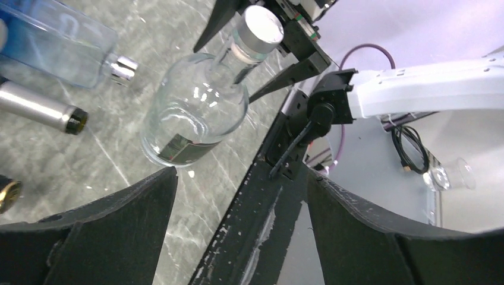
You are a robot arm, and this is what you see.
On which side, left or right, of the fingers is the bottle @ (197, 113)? left
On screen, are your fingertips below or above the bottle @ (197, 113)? below
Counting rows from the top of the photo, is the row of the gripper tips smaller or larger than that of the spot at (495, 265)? smaller
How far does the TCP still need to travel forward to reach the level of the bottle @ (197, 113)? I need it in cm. 9.4
